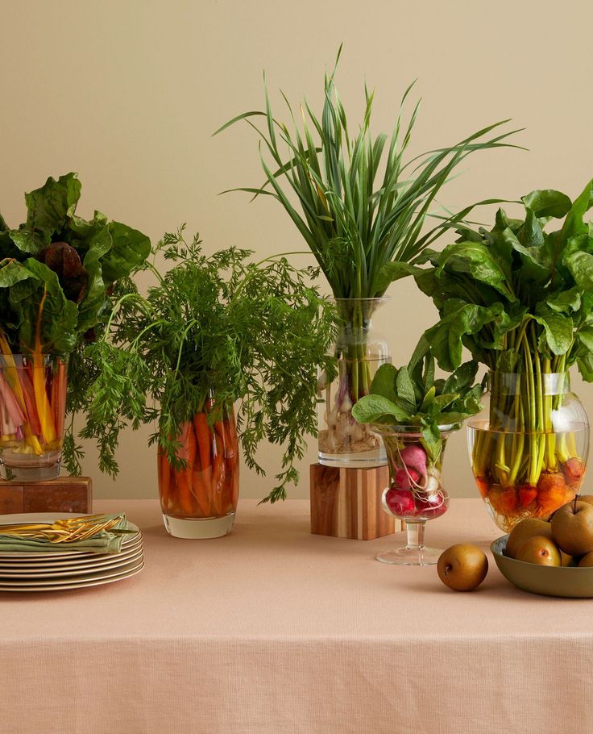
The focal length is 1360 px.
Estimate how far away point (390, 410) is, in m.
1.899
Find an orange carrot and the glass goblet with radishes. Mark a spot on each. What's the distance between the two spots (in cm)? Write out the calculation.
Orange carrot: at (188, 469), depth: about 201.1 cm
Glass goblet with radishes: at (416, 440), depth: about 189.7 cm
Offset across the image: about 33.0 cm
Depth offset = 201.1 - 189.7 = 11.4 cm
Total distance = sqrt(offset across the image^2 + depth offset^2) = sqrt(33.0^2 + 11.4^2) = 34.9 cm
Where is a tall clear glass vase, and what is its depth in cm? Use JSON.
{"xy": [352, 388], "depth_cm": 205.1}
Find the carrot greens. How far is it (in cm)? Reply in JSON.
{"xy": [213, 358], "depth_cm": 195.4}
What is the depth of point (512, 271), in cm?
194.9
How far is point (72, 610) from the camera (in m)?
1.727
